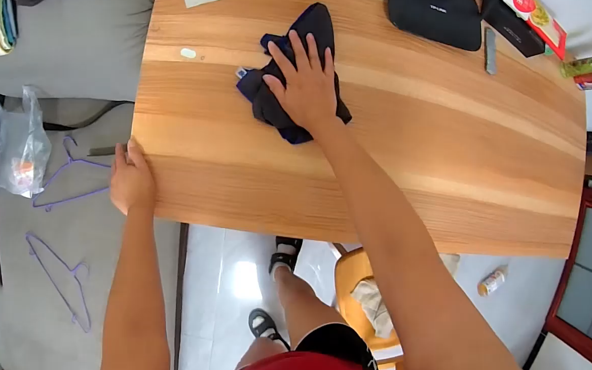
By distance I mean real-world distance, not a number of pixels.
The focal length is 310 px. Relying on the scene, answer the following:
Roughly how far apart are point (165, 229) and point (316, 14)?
66.6cm

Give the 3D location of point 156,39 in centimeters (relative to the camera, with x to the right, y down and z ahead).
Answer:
(-24.3, -26.7, 47.9)

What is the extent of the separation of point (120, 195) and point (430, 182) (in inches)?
22.15

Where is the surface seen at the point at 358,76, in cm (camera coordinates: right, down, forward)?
(11.5, -19.0, 52.4)

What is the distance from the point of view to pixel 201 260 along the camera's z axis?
1.251 meters

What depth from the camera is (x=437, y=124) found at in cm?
54.8

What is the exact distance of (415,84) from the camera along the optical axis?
541 mm

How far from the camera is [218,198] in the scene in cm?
50.7

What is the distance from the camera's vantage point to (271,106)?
1.648 feet

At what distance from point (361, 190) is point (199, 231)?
0.995 metres

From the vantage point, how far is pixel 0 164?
0.699 metres

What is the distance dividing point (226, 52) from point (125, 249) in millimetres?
363

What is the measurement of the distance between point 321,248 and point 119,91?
96.8cm

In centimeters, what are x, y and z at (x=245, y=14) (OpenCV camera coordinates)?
(-8.0, -30.6, 49.2)

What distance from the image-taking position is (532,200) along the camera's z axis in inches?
21.90

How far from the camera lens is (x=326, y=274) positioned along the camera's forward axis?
132.8cm

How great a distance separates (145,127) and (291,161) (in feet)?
0.860

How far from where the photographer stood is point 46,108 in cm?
79.3
